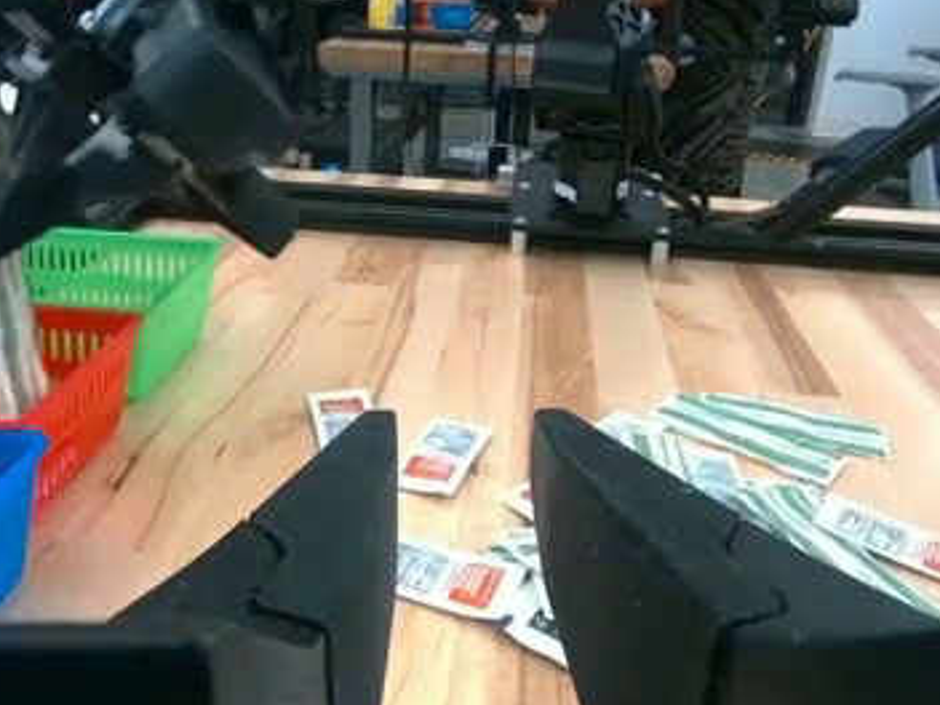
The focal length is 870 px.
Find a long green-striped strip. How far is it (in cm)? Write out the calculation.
Location: (700, 425)
Opposite edges: (658, 408), (833, 474)
Span in the image = sqrt((833 - 658)^2 + (474 - 408)^2) = 187 px
Real span: about 8.6 cm
Distance = focal length * real span / span in the image = 870 * 8.6 / 187 = 40.0 cm
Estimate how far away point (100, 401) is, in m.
0.386
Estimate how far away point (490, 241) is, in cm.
69.4
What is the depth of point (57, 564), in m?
0.329
